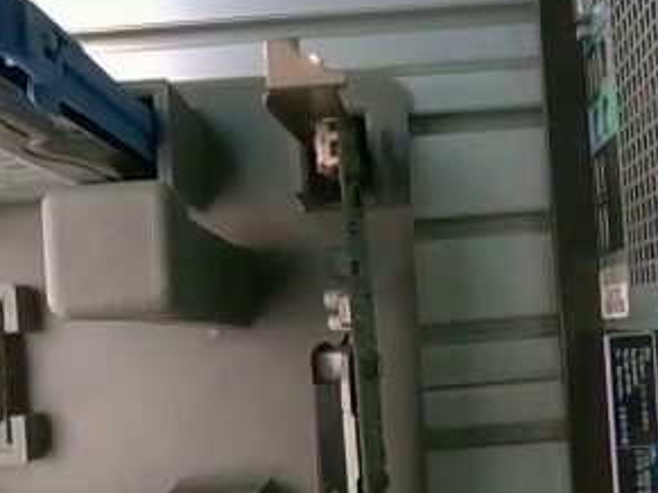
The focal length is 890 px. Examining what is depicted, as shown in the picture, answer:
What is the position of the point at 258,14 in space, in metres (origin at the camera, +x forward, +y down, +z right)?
(0.354, -0.086, -0.025)

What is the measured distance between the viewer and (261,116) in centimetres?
34.6

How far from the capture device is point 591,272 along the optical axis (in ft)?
1.030

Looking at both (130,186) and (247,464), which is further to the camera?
(247,464)

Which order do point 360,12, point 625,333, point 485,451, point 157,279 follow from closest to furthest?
point 157,279 < point 625,333 < point 485,451 < point 360,12

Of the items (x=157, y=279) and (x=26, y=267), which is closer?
(x=157, y=279)

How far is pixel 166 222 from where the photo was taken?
0.201 metres

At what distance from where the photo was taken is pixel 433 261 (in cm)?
33.8

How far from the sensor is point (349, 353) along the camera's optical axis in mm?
260

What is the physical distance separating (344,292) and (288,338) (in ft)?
0.263

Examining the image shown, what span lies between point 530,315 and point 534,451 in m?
0.052

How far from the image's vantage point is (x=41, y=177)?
294 millimetres

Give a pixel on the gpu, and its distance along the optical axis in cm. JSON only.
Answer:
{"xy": [349, 372], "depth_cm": 25.8}

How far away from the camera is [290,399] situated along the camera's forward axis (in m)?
0.332

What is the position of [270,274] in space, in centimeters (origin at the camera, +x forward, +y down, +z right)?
(33.8, 1.1, -2.1)

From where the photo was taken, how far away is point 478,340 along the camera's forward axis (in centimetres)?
33.3

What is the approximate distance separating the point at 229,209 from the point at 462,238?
8.8cm

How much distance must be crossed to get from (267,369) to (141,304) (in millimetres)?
140
